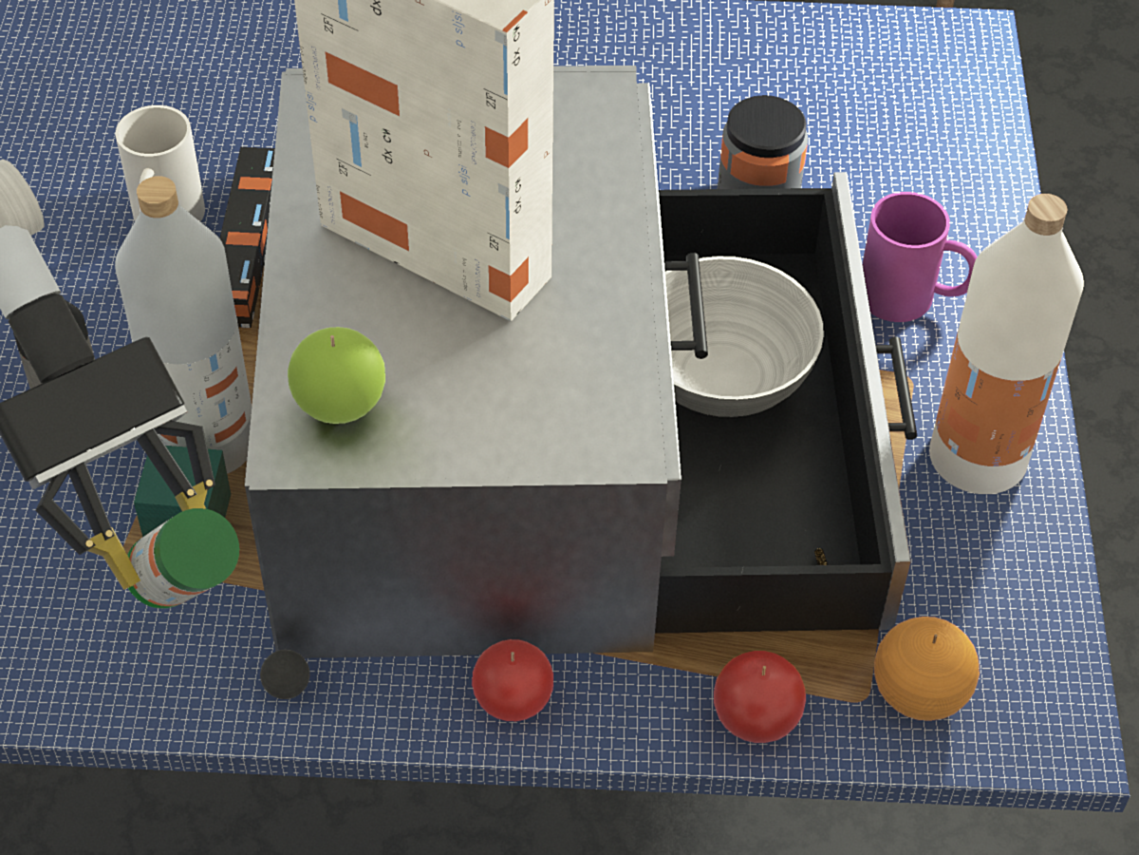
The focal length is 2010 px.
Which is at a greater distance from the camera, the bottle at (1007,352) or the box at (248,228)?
box

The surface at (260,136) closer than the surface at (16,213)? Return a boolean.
False

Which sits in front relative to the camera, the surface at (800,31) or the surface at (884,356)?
surface at (884,356)

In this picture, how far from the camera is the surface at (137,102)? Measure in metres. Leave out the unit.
2.08

